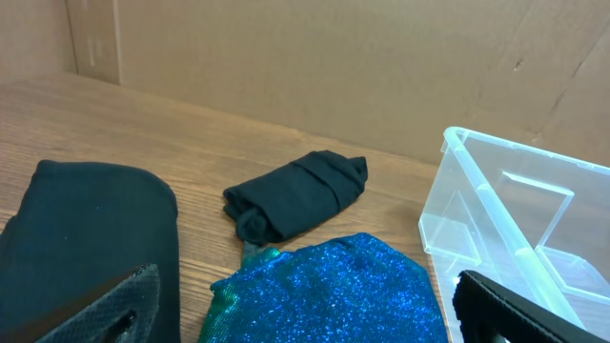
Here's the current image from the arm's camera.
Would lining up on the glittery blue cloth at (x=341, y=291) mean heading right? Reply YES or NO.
YES
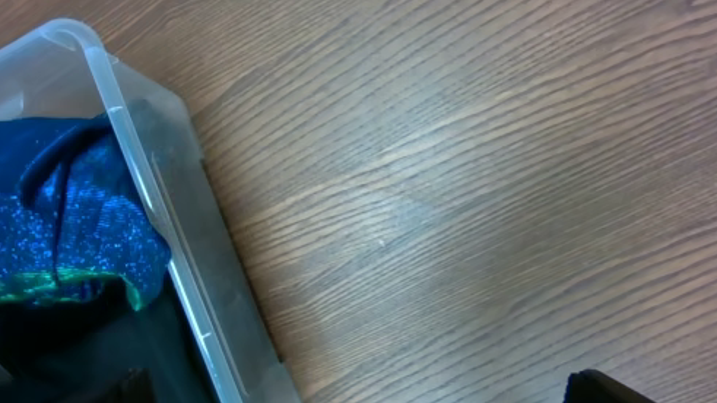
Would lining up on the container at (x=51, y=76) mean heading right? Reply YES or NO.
NO
